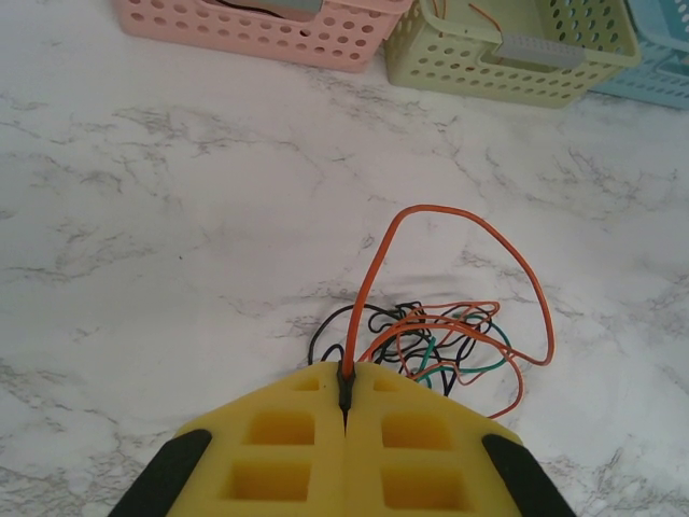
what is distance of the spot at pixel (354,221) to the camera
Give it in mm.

324

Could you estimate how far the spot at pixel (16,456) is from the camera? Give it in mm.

225

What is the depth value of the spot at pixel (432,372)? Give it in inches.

12

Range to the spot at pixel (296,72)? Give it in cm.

35

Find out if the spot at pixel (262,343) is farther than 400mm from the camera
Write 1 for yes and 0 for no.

0

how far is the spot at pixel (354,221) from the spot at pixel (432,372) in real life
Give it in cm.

13

